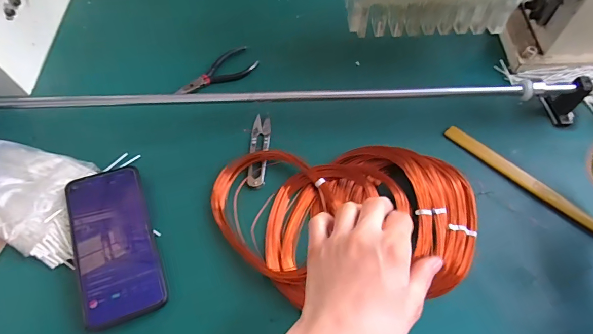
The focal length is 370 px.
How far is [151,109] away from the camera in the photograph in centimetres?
45.2

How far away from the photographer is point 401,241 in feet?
0.809

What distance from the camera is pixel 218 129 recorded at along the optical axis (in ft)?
1.494

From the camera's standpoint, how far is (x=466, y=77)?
48.6cm

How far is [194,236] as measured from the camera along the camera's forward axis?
1.324 feet

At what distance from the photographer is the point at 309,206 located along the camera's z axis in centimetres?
40.0

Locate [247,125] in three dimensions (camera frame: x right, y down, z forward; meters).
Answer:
(-0.061, -0.051, 0.456)

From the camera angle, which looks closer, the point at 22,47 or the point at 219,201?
the point at 219,201

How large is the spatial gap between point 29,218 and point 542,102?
0.613 m

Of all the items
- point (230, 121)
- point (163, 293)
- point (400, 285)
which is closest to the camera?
point (400, 285)

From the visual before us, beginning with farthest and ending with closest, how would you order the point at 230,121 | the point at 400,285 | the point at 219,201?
the point at 230,121 → the point at 219,201 → the point at 400,285

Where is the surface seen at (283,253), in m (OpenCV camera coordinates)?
(-0.013, 0.088, 0.376)

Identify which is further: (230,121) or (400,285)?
(230,121)

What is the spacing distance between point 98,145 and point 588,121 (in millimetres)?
593

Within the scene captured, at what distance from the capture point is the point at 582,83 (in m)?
0.404

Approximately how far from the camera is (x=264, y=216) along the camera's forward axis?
1.299ft

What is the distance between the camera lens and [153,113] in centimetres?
45.1

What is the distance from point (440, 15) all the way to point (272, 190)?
0.273m

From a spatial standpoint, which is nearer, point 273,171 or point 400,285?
point 400,285

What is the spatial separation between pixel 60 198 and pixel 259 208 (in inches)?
8.62

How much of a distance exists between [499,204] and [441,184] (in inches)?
2.82

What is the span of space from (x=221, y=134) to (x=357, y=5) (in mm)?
216

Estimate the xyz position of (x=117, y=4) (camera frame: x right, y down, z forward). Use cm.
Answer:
(-28.9, -26.1, 59.0)
